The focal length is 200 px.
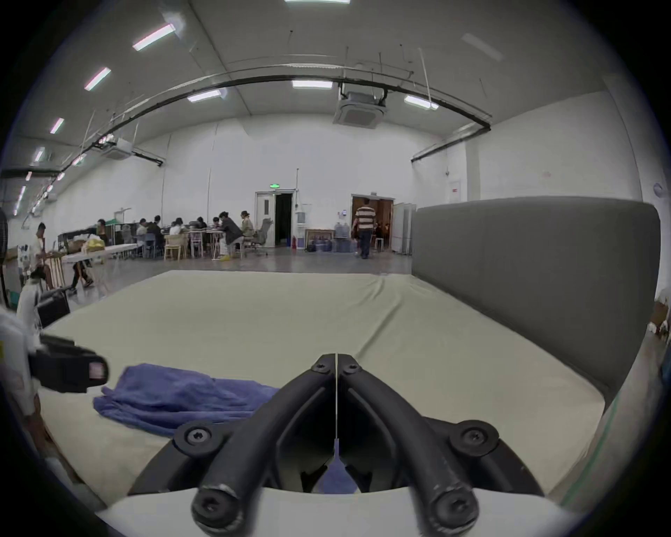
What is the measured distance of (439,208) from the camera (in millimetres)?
1034

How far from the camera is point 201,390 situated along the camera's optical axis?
269 millimetres

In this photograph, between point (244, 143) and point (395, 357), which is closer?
point (395, 357)

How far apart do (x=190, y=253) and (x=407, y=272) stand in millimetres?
5779

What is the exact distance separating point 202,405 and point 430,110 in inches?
320.11

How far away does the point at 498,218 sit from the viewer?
601mm

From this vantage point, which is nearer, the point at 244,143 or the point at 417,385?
the point at 417,385

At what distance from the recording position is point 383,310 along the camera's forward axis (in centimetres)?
78.6

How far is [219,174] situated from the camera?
6.00m

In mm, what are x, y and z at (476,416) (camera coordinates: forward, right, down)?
(248, 274, 288)

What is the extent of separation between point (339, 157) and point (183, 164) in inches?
246.07

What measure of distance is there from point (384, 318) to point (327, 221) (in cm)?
648.7

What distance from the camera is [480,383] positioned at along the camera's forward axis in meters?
0.34

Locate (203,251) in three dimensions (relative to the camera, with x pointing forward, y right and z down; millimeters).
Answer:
(4898, -3811, -493)

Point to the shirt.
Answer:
[174,396]

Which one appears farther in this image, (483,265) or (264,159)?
(264,159)

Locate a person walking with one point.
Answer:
(362,233)

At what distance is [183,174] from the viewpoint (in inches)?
226.21

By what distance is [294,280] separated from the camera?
1175 mm
